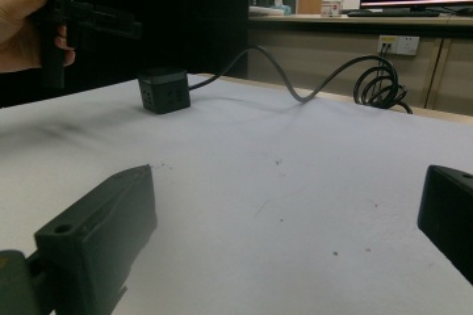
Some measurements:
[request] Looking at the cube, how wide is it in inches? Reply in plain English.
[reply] To grasp the cube, the gripper must open about 2.7 in.
